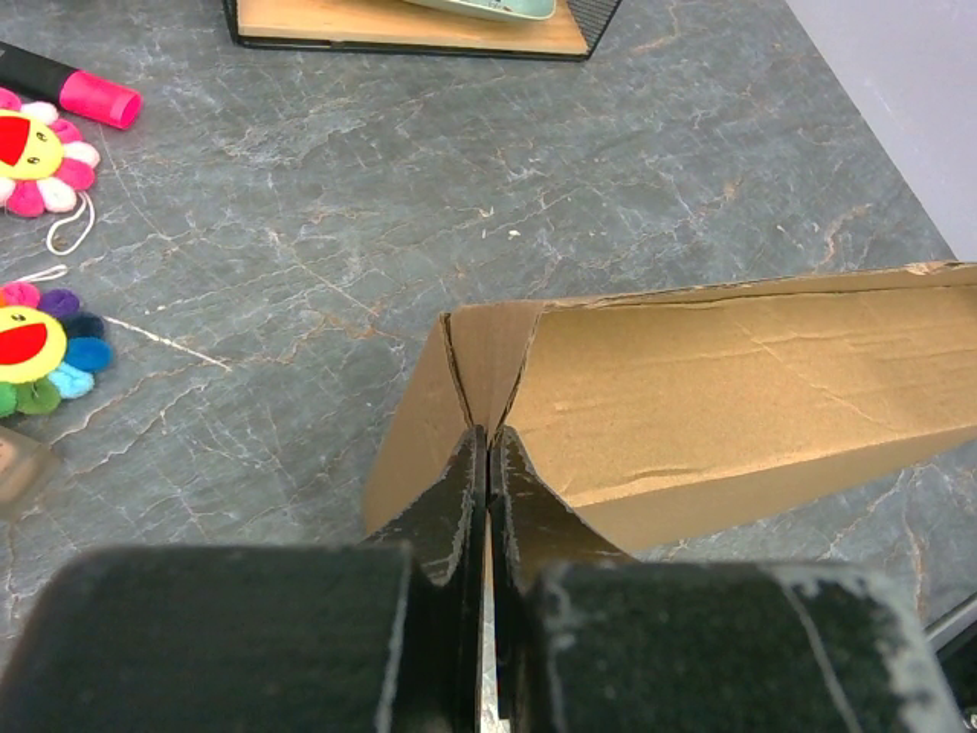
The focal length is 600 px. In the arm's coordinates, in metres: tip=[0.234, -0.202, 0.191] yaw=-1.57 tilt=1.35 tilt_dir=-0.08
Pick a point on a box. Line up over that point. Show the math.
Box: pixel (399, 26)
Spot straight below the gripper: (490, 443)
Error right in the picture ≈ -0.017 m
Error up in the picture ≈ 0.380 m
Picture right, in the arm's axes = (cos(yaw), sin(yaw)) = (cos(-1.57), sin(-1.57)) = (0.001, -1.000)
Picture up, in the arm's axes = (-sin(yaw), cos(yaw)) = (1.000, 0.001)
Move = error right * picture right + error up * picture up = -0.017 * (0.001, -1.000) + 0.380 * (1.000, 0.001) = (0.380, 0.017) m
New position = tip + move = (0.234, -0.202) + (0.380, 0.017) = (0.614, -0.185) m
Distance to move = sqrt(0.380^2 + 0.017^2) = 0.380 m
Lined up before moving (within 0.02 m)? 0.380 >= 0.02, so no
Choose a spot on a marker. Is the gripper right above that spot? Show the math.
Marker: pixel (28, 75)
Spot straight below the gripper: (490, 443)
Error right in the picture ≈ -0.216 m
Error up in the picture ≈ 0.245 m
Picture right, in the arm's axes = (cos(yaw), sin(yaw)) = (cos(-1.57), sin(-1.57)) = (0.001, -1.000)
Picture up, in the arm's axes = (-sin(yaw), cos(yaw)) = (1.000, 0.001)
Move = error right * picture right + error up * picture up = -0.216 * (0.001, -1.000) + 0.245 * (1.000, 0.001) = (0.245, 0.216) m
New position = tip + move = (0.234, -0.202) + (0.245, 0.216) = (0.479, 0.014) m
Distance to move = sqrt(0.245^2 + 0.216^2) = 0.327 m
Lined up (within 0.02 m)? 0.327 >= 0.02, so no
